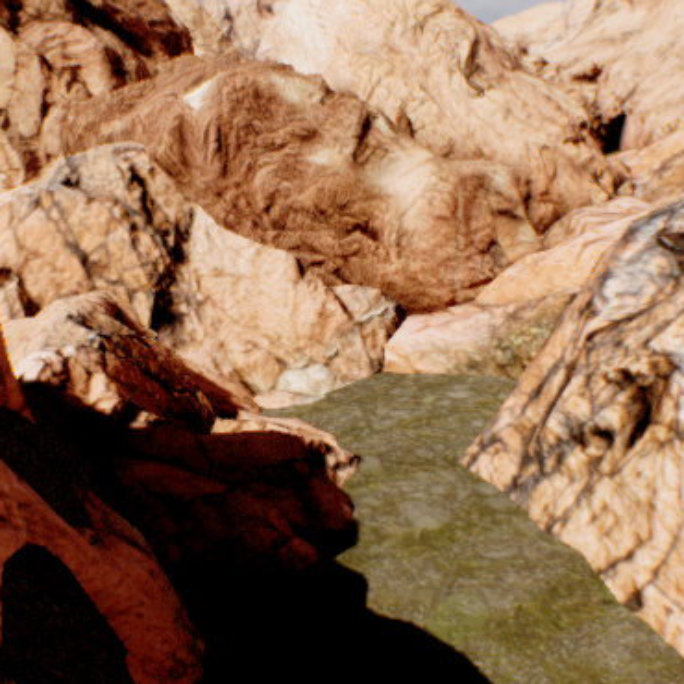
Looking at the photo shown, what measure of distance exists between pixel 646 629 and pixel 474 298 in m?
19.8

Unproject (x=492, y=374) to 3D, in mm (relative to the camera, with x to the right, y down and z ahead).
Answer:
(5763, 1260, 24420)

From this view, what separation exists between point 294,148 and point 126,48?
898 inches

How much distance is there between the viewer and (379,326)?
1063 inches

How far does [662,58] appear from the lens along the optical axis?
200ft

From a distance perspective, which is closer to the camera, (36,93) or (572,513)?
(572,513)

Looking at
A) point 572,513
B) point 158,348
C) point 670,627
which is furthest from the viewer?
point 158,348

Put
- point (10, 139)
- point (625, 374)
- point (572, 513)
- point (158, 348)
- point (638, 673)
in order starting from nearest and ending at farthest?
point (638, 673) < point (625, 374) < point (572, 513) < point (158, 348) < point (10, 139)

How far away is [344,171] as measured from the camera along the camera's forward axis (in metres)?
27.3

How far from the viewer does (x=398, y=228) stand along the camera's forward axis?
27468 mm

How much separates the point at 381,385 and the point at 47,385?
13.8 metres

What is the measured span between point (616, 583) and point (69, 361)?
1361 cm

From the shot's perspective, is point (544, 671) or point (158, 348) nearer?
point (544, 671)

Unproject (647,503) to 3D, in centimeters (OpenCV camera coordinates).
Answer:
(536, 289, 1147)

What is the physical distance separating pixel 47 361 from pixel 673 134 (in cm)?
5314

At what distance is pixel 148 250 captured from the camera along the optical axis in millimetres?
25480

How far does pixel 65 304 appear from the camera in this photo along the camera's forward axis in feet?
73.8

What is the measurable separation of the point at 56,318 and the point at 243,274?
35.9 ft

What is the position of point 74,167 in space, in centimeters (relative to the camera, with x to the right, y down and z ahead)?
(-1261, -824, 2629)

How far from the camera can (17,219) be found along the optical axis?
25.1m

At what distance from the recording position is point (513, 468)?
15.5 meters

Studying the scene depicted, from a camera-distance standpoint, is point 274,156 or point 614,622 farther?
point 274,156

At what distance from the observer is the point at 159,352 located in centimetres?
2205
